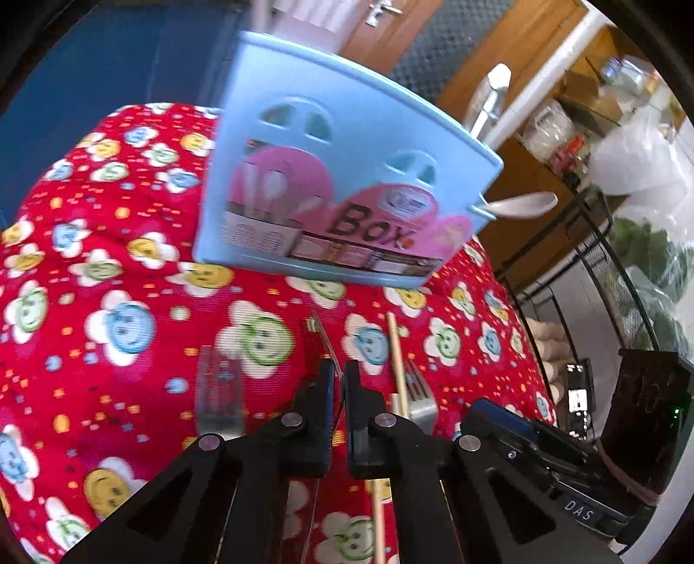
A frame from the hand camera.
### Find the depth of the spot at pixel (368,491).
11.8 cm

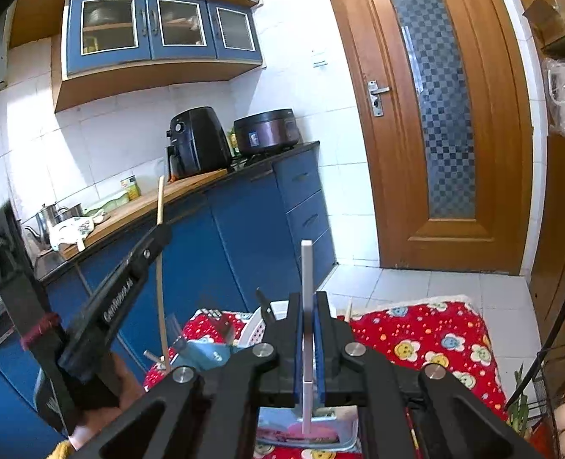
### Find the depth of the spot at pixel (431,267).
127.3 cm

